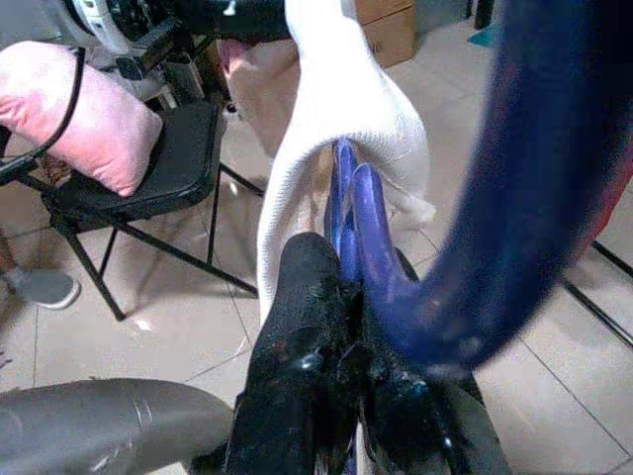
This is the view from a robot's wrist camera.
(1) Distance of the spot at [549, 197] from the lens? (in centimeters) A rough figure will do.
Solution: About 5 cm
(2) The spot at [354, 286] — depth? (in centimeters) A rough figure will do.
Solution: About 7 cm
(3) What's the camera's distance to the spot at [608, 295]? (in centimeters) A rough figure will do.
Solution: About 87 cm
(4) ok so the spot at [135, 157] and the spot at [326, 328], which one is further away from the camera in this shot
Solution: The spot at [135, 157]
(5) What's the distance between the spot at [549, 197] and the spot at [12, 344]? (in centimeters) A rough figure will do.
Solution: About 140 cm
